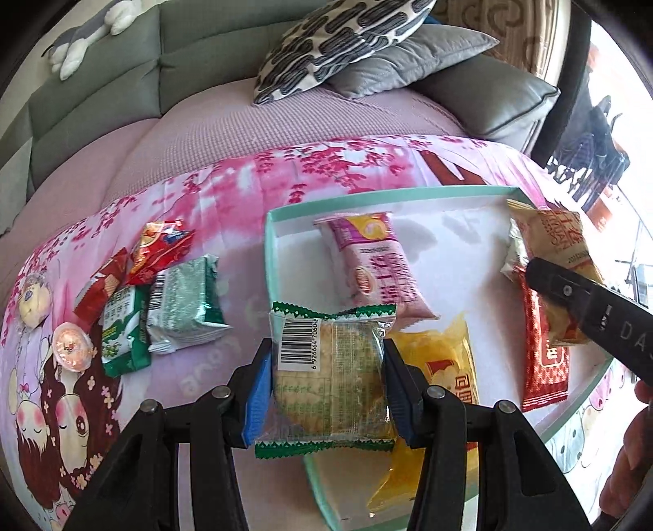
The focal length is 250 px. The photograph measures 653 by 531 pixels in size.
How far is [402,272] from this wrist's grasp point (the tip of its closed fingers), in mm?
64

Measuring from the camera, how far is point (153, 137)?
14.65 inches

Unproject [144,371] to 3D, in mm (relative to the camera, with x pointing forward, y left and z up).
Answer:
(149, 142, -71)

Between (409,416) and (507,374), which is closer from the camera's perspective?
(409,416)

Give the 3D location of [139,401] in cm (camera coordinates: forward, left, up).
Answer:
(13.6, 14.2, -9.2)

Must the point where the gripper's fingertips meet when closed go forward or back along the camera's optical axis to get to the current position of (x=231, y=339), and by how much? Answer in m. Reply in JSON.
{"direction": "forward", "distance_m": 0.035}

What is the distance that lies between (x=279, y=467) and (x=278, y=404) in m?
0.065

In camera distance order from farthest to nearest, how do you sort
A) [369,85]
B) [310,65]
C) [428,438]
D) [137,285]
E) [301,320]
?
[369,85], [310,65], [137,285], [301,320], [428,438]

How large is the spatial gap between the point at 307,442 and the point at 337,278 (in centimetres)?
10.4

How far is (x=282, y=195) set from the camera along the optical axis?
0.239 m

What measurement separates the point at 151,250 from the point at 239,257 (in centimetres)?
7.6

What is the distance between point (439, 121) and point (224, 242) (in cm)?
44.0

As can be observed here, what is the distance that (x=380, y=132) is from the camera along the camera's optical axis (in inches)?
12.94

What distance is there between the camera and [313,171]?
0.848ft

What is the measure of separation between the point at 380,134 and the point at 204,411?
1.286ft

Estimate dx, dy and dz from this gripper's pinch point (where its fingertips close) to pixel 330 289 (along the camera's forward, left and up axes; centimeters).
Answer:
(5.3, -0.4, 2.9)

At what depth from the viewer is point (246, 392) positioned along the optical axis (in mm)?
77

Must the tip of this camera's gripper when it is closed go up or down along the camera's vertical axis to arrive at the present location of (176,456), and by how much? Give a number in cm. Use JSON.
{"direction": "down", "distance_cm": 2.4}

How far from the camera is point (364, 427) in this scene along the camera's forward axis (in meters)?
0.094

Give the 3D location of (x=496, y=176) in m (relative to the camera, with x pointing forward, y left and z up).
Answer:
(0.273, -0.243, 0.149)

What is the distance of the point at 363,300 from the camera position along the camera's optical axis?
14.0cm

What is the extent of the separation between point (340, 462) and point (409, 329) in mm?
99

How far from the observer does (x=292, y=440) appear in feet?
0.307

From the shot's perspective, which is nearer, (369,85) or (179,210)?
(179,210)

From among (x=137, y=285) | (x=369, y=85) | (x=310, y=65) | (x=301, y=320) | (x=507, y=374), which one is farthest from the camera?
(x=369, y=85)

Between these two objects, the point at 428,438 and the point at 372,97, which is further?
the point at 372,97

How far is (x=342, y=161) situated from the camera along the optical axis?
0.882 ft
